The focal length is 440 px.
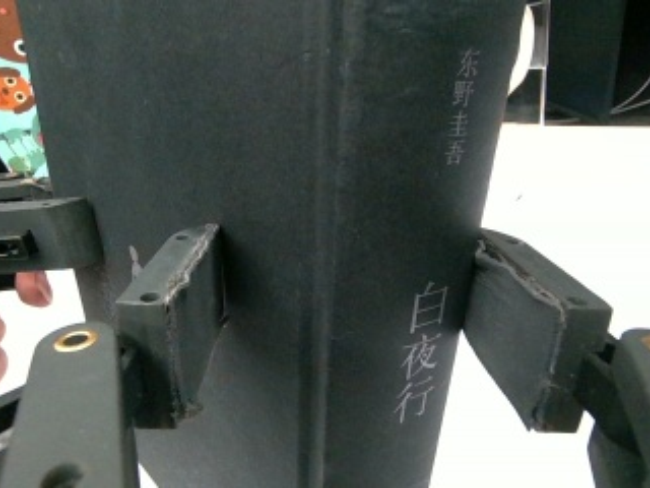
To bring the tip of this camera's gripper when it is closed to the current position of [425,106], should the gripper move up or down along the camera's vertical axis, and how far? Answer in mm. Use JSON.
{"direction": "up", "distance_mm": 27}

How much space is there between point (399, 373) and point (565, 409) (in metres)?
0.03

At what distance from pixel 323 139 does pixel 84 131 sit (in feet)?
0.36

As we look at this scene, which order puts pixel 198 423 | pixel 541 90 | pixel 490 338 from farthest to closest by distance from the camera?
pixel 541 90
pixel 198 423
pixel 490 338

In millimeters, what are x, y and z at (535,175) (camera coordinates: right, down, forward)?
(163, -53, 351)

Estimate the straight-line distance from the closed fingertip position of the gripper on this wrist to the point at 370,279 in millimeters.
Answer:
38

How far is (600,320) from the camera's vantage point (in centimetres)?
6.9

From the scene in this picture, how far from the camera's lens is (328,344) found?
7.7cm

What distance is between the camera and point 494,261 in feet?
0.28

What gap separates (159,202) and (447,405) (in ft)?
0.55

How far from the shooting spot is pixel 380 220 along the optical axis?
72 millimetres

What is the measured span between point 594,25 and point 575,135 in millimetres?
1254

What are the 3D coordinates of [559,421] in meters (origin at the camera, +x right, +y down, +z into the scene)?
(0.038, 0.029, 0.073)

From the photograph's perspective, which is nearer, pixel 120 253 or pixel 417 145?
pixel 417 145

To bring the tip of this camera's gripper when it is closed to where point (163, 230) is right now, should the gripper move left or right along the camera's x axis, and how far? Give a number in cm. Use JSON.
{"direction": "left", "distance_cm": 4.5}

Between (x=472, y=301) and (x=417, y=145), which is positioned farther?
(x=472, y=301)

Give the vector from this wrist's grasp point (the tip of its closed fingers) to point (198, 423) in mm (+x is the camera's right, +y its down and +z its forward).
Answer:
(-41, 46, 13)

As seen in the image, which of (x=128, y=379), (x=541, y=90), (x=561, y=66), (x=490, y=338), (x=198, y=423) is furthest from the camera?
(x=561, y=66)

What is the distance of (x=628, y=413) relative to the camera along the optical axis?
0.06 metres

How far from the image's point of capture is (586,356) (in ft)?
0.23

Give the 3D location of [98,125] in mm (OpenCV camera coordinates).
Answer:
(-67, -35, 128)

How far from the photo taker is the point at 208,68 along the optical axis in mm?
81

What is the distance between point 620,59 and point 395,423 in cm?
178.2

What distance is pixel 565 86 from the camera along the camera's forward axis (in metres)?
1.51

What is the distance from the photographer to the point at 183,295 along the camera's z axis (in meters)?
0.07

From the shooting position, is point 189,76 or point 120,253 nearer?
point 189,76

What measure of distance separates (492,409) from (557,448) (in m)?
0.03
